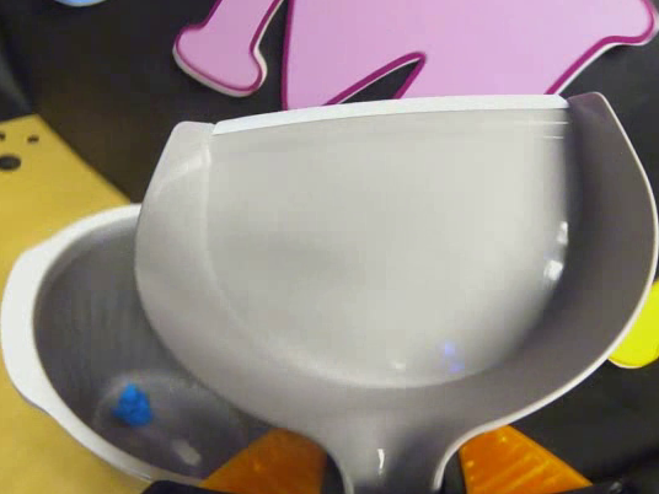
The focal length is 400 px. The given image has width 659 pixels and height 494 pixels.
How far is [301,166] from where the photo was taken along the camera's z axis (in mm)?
171

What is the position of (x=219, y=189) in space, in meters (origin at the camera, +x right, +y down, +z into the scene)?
(-0.053, -0.030, 0.179)

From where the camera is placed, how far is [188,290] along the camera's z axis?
0.506ft

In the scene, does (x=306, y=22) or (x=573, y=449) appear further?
(x=573, y=449)

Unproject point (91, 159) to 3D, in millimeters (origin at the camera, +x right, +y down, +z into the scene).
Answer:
(-377, -146, 518)

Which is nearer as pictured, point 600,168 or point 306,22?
point 600,168

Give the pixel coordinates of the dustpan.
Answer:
(386,246)

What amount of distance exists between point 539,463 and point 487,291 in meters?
0.079

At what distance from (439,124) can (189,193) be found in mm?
118

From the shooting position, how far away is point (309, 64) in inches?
12.06

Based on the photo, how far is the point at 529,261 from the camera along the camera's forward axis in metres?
0.140

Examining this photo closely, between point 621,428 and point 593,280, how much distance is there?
1.711 ft

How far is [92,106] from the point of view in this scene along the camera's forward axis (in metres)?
0.449

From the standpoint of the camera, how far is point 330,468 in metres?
0.091

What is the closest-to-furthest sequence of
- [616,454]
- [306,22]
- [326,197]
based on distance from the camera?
[326,197] → [306,22] → [616,454]

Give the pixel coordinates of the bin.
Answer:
(91, 358)

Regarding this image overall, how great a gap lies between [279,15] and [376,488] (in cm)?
36.7

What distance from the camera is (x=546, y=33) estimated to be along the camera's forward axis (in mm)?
220

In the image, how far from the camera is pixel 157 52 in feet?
1.168
